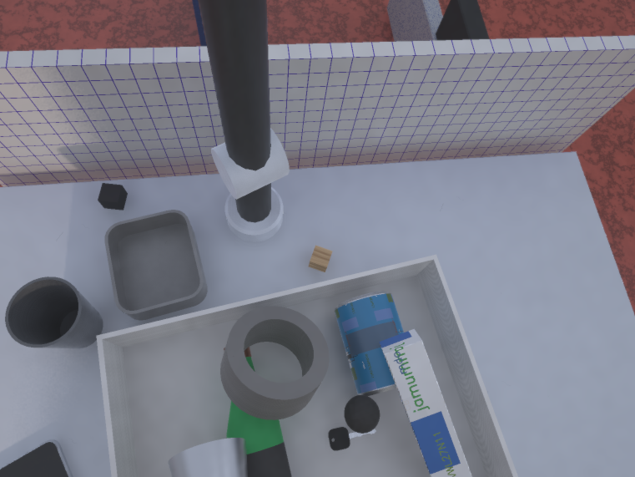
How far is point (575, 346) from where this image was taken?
24.32 inches

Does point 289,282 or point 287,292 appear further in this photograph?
point 289,282

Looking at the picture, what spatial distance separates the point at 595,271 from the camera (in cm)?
65.9

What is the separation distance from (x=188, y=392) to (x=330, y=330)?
18.7 centimetres

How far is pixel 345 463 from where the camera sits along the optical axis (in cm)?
53.9

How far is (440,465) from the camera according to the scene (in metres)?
0.48

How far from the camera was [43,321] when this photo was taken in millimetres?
527

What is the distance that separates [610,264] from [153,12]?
1.93 m

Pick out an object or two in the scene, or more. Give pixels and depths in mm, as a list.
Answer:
- ball (361, 413): 491 mm
- can (365, 337): 522 mm
- cup (52, 316): 541 mm
- key (342, 438): 544 mm

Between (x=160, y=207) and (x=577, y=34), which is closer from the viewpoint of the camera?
(x=160, y=207)

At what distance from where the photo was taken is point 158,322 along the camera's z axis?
50.4cm

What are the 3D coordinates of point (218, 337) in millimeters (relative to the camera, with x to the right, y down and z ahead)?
(-125, 124, 575)

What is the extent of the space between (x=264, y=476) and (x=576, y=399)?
1.346ft

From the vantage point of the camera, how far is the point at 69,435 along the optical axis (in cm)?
52.4

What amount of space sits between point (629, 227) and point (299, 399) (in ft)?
5.90

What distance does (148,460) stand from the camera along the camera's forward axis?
520mm

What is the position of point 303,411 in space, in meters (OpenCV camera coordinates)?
(-0.017, 0.209, 0.554)
